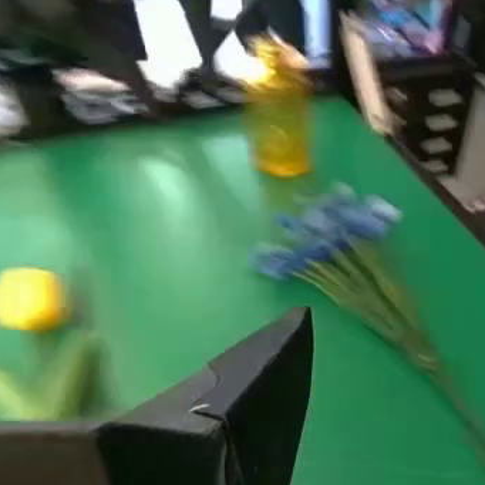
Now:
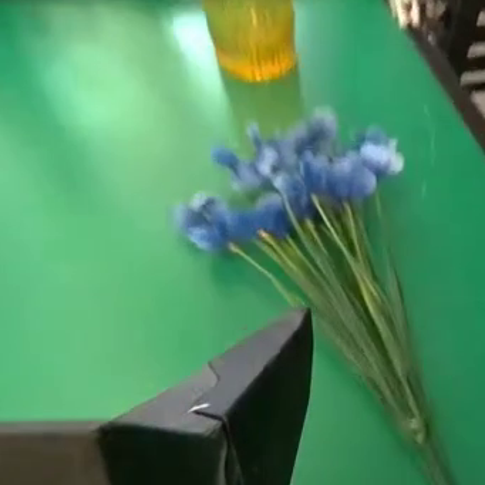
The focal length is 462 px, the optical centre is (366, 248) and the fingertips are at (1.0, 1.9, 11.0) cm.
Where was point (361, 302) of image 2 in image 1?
[385, 296]
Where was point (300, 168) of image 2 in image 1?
[333, 219]
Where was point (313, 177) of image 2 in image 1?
[344, 223]
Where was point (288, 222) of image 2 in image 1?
[329, 253]
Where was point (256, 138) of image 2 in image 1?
[301, 204]
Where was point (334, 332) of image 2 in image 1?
[372, 317]
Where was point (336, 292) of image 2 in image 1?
[370, 294]
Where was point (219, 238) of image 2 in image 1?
[282, 268]
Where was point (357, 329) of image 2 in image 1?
[386, 314]
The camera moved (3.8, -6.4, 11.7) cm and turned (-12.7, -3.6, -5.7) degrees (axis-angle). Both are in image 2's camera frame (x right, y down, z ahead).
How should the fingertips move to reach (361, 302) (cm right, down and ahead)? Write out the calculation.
Match in image 1: (385, 296)
Lens distortion: small
Corrected for the turn = (385, 296) rotated by (12.7, 3.6, 5.7) degrees = (415, 196)
Shift in y = 196 - 302 = -106 px
Pixels from centre = 196 - 248 = -52 px
Depth = (focal length * move down - pixels from centre * move ahead) / shift = (462 * (-6.4) - (-52) * 11.7) / (-106) = (-2956.8 - (-608.4)) / (-106) = -2348.4 / (-106) = 22.2 cm
Right of the camera = (x - centre x) * depth / focal length = (361 - 366) * 22.2 / 462 = -0.2 cm
Down from the camera = (y - centre y) * depth / focal length = (302 - 248) * 22.2 / 462 = 2.6 cm
Offset = (right, down, depth) - fingertips = (-0.2, 2.6, 22.2) - (1.0, 1.9, 11.0) = (-1.2, 0.7, 11.2) cm
Between the fingers? no
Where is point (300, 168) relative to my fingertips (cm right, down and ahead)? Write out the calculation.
Match in image 1: (333, 219)
Lens distortion: small
Corrected for the turn = (333, 219) rotated by (12.7, 3.6, 5.7) degrees = (370, 111)
Shift in x = 370 - 300 = 70 px
Pixels from centre = 370 - 366 = 4 px
Depth = (focal length * move right - pixels from centre * move ahead) / shift = (462 * 3.8 - 4 * 11.7) / 70 = (1755.6 - 46.8) / 70 = 1708.8 / 70 = 24.4 cm
Right of the camera = (x - centre x) * depth / focal length = (300 - 366) * 24.4 / 462 = -3.5 cm
Down from the camera = (y - centre y) * depth / focal length = (168 - 248) * 24.4 / 462 = -4.2 cm
Offset = (right, down, depth) - fingertips = (-3.5, -4.2, 24.4) - (1.0, 1.9, 11.0) = (-4.5, -6.1, 13.4) cm
Between the fingers? no
